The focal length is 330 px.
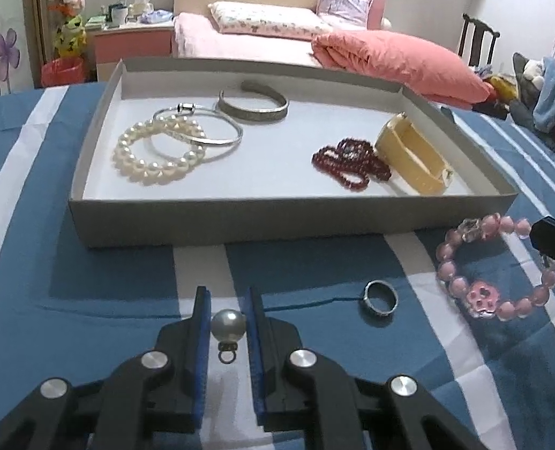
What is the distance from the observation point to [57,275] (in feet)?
0.45

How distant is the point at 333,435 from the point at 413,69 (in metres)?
1.31

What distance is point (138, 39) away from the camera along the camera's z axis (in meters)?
1.47

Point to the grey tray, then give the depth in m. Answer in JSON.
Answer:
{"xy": [282, 220], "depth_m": 0.171}

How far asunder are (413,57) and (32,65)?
2049 mm

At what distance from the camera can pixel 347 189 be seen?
23.3 cm

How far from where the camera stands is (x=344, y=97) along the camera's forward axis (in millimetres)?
343

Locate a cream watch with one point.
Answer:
(413, 157)

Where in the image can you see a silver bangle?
(202, 123)

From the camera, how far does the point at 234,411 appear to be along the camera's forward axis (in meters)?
0.12

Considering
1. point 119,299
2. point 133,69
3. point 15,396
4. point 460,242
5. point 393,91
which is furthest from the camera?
point 393,91

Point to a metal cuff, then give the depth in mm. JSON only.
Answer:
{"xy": [253, 103], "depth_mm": 299}

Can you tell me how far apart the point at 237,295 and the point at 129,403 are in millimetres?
98

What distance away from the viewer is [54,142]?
0.21 meters

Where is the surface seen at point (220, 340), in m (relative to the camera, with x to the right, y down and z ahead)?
(-0.020, 0.042, 0.114)

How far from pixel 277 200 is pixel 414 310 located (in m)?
0.10

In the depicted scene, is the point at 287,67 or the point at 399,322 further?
the point at 287,67

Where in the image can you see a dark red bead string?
(352, 162)

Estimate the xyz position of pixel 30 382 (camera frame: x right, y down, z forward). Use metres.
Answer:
(-0.101, 0.069, 0.098)

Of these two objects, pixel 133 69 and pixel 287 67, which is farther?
pixel 287 67

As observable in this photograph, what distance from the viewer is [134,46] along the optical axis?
4.875ft

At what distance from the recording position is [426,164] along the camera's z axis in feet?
0.89

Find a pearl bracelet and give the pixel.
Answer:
(156, 152)
